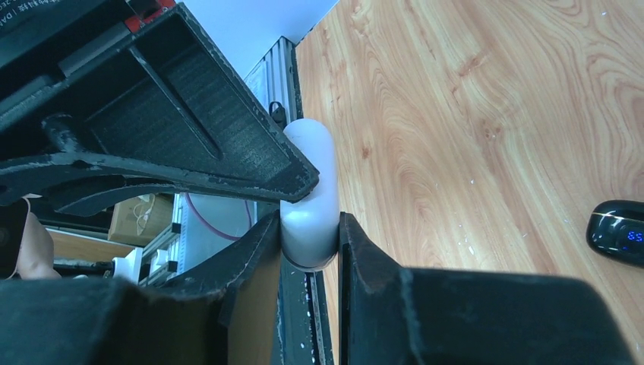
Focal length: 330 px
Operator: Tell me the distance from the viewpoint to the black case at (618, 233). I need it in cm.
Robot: approx. 22.9 centimeters
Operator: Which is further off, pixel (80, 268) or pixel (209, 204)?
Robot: pixel (80, 268)
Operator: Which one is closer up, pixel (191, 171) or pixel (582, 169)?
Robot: pixel (191, 171)
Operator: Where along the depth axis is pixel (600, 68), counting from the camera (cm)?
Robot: approx. 28.0 centimeters
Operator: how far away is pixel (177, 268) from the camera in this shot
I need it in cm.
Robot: approx. 86.8 centimeters
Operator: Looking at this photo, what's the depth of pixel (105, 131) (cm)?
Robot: approx. 12.3 centimeters
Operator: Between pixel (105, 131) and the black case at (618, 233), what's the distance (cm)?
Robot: approx. 31.7 centimeters
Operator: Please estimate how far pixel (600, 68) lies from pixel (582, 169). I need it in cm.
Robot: approx. 9.2 centimeters
